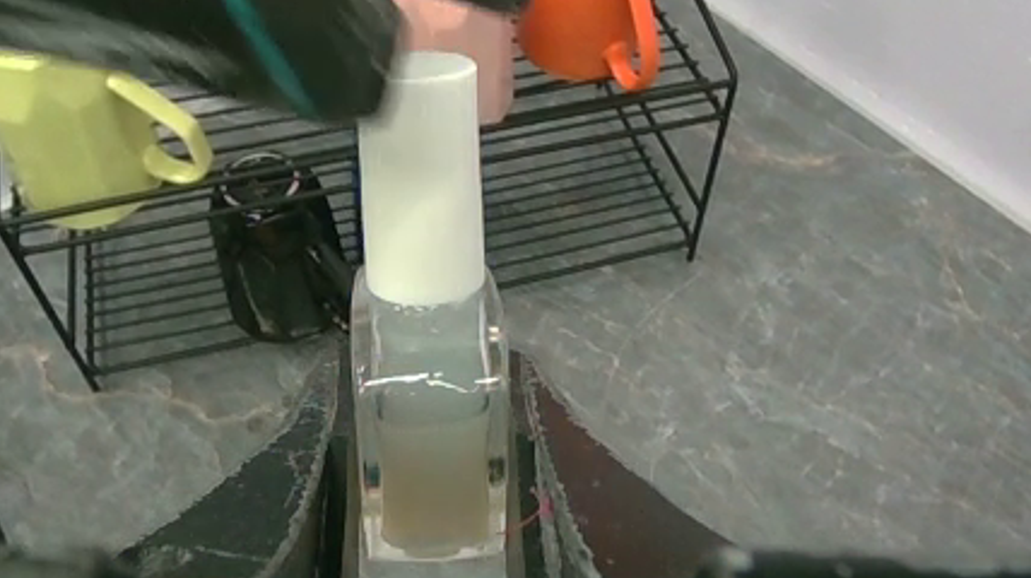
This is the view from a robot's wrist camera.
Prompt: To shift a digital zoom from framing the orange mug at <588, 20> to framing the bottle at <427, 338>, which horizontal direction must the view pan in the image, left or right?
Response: left

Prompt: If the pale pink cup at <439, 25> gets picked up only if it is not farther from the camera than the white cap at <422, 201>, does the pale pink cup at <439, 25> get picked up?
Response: no

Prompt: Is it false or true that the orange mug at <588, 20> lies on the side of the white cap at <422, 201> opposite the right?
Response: false

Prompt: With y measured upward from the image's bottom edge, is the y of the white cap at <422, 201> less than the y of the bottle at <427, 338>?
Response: no

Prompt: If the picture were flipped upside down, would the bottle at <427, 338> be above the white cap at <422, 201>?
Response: yes

